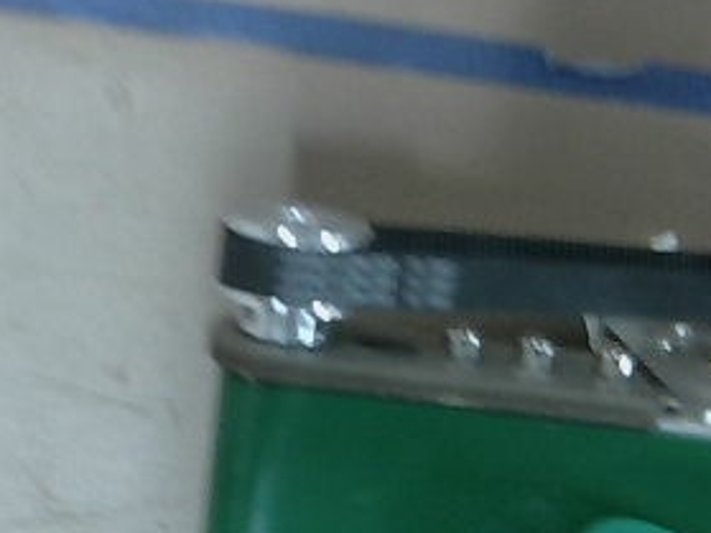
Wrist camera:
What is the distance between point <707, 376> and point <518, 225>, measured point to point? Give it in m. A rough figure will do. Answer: 0.06 m.
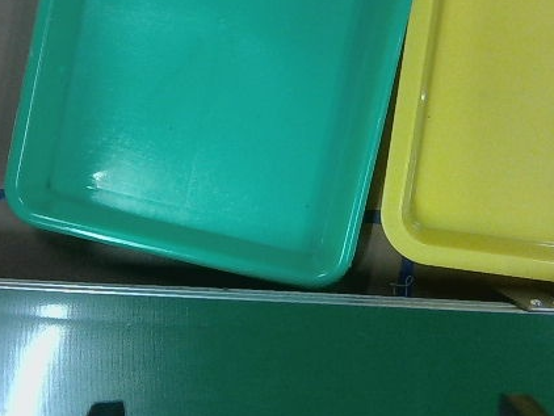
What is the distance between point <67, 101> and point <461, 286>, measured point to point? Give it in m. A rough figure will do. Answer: 0.32 m.
